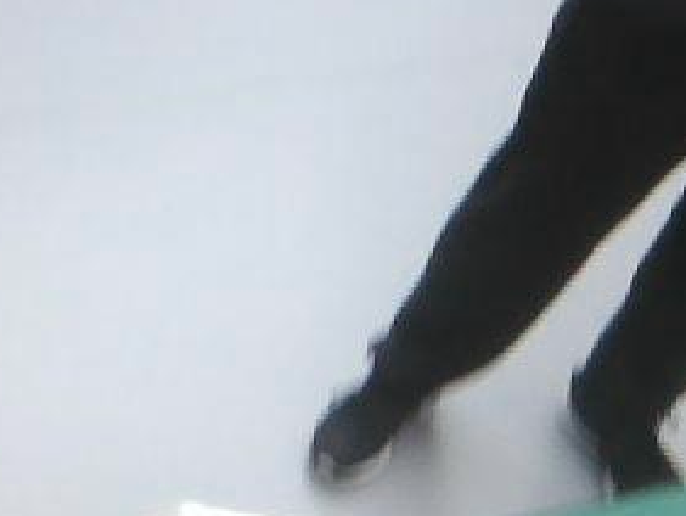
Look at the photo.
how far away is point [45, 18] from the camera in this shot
Its depth is about 246 centimeters.
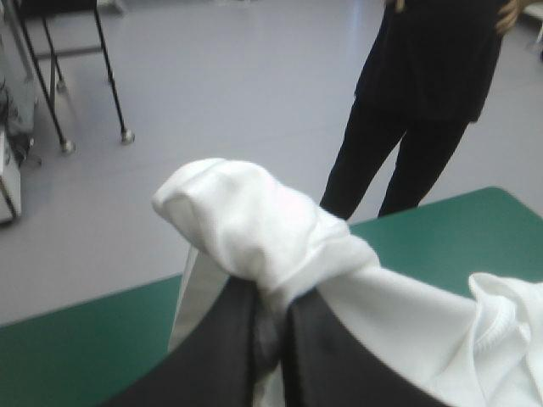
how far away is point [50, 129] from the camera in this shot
Its depth is about 275 centimeters.
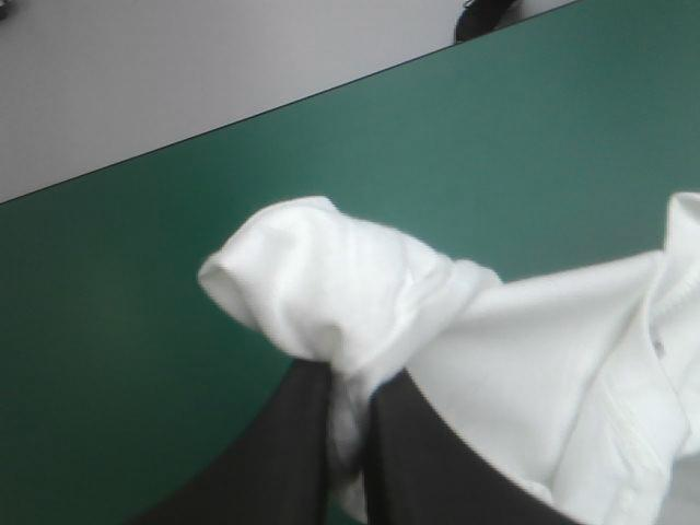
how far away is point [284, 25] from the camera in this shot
Its depth is about 157 centimeters.
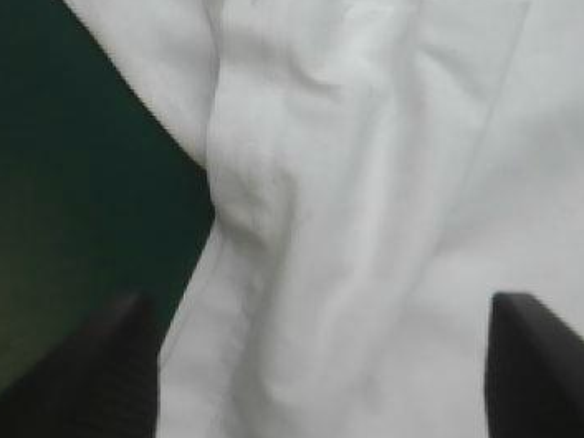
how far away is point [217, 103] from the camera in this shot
Its depth is about 26 centimeters.
